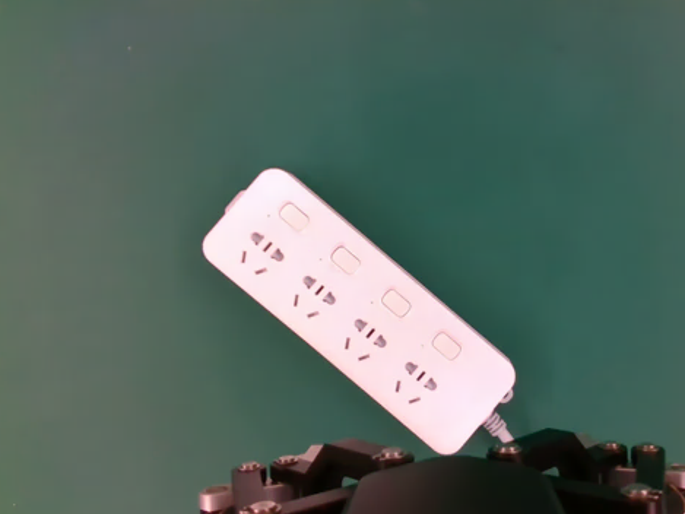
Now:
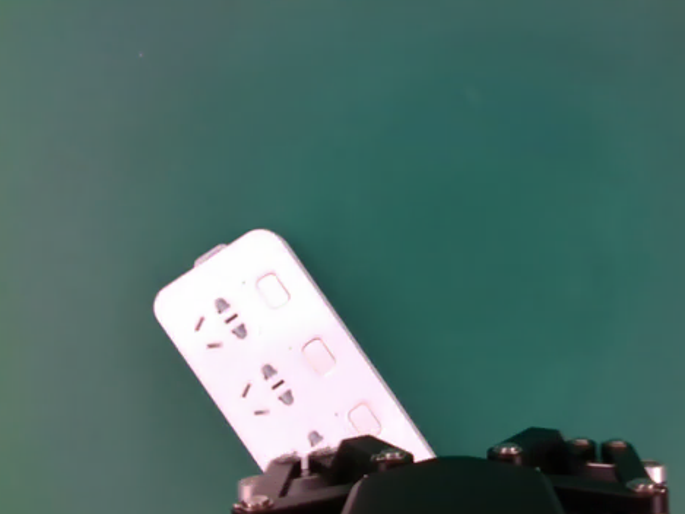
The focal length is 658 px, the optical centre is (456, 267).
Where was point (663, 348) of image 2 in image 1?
[632, 187]
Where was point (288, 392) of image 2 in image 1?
[329, 294]
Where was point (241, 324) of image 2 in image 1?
[277, 250]
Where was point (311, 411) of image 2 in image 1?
[352, 304]
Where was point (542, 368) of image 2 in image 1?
[533, 229]
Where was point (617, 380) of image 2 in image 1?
[597, 223]
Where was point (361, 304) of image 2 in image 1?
[370, 212]
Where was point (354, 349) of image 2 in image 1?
[372, 248]
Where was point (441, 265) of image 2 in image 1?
[428, 163]
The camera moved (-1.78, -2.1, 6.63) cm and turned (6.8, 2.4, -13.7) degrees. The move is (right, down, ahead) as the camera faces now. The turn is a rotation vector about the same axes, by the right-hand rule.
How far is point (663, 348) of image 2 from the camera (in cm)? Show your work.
In image 1: (632, 187)
Lens distortion: small
With the camera's turn undone = (632, 187) rotated by (-6.8, -2.4, 13.7) degrees = (607, 305)
Parallax in x = 607 - 663 = -56 px
Pixels from centre = 607 - 456 = 151 px
Depth = (focal length · move right - pixels from centre · move ahead) / parallax = (658 · (-1.78) - 151 · 6.63) / (-56) = (-1171.24 - 1001.13) / (-56) = -2172.37 / (-56) = 38.8 cm
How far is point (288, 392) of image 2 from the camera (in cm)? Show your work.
In image 1: (329, 294)
Lens distortion: small
With the camera's turn undone = (329, 294) rotated by (-6.8, -2.4, 13.7) degrees = (287, 338)
Parallax in y = 338 - 392 = -54 px
Pixels from centre = 338 - 267 = 71 px
Depth = (focal length · move down - pixels from centre · move ahead) / parallax = (658 · (-2.1) - 71 · 6.63) / (-54) = (-1381.8 - 470.73) / (-54) = -1852.53 / (-54) = 34.3 cm
